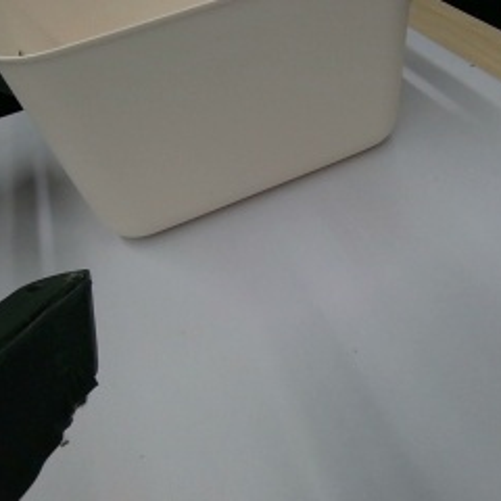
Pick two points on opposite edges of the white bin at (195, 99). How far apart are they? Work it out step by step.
Actual span: about 24.4 cm
Edge pixels: (32, 117), (395, 117)
Span in the image = 395 - 32 = 363 px
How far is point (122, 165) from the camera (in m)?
0.275
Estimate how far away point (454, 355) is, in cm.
23.8
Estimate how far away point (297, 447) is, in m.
0.222
